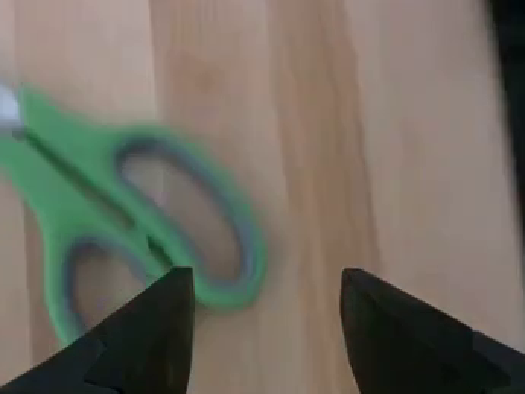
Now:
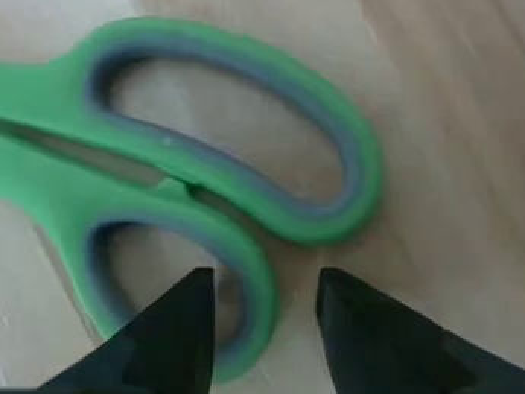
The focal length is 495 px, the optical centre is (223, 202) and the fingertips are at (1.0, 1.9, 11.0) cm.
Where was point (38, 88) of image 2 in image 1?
[83, 138]
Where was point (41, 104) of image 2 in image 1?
[79, 149]
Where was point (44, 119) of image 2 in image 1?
[78, 159]
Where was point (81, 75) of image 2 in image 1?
[114, 141]
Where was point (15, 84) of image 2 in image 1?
[70, 129]
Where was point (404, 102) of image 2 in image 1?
[288, 240]
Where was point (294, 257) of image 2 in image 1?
[198, 312]
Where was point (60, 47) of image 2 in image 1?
[102, 116]
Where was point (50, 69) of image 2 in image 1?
[97, 130]
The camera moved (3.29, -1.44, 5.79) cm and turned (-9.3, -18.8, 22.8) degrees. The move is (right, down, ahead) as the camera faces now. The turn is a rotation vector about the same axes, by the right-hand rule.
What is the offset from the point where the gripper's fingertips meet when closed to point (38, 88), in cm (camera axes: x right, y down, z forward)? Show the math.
Same point in image 1: (83, 138)
Lens distortion: small
With the camera's turn undone = (83, 138) rotated by (9.3, 18.8, -22.8) degrees = (214, 87)
Parallax in x = 214 − 38 = 176 px
Pixels from centre = 214 − 223 = -9 px
Depth = (focal length × move right − pixels from centre × move ahead) / parallax = (495 × 3.29 − (-9) × 5.79) / 176 = (1628.55 − (-52.11)) / 176 = 1680.66 / 176 = 9.5 cm
Right of the camera = (x − centre x) × depth / focal length = (38 − 223) × 9.5 / 495 = -3.6 cm
Down from the camera = (y − centre y) × depth / focal length = (88 − 202) × 9.5 / 495 = -2.2 cm
From the fingertips = (right, down, depth) − fingertips = (-3.6, -2.2, 9.5) − (1.0, 1.9, 11.0) = (-4.6, -4.1, -1.5) cm
Is that point where the fingertips would close? no
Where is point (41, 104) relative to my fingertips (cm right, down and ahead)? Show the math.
Same point in image 1: (79, 149)
Lens distortion: small
With the camera's turn undone = (79, 149) rotated by (9.3, 18.8, -22.8) degrees = (215, 99)
Parallax in x = 215 − 41 = 174 px
Pixels from centre = 215 − 223 = -8 px
Depth = (focal length × move right − pixels from centre × move ahead) / parallax = (495 × 3.29 − (-8) × 5.79) / 174 = (1628.55 − (-46.32)) / 174 = 1674.87 / 174 = 9.6 cm
Right of the camera = (x − centre x) × depth / focal length = (41 − 223) × 9.6 / 495 = -3.5 cm
Down from the camera = (y − centre y) × depth / focal length = (104 − 202) × 9.6 / 495 = -1.9 cm
From the fingertips = (right, down, depth) − fingertips = (-3.5, -1.9, 9.6) − (1.0, 1.9, 11.0) = (-4.5, -3.8, -1.4) cm
Is that point where the fingertips would close? no
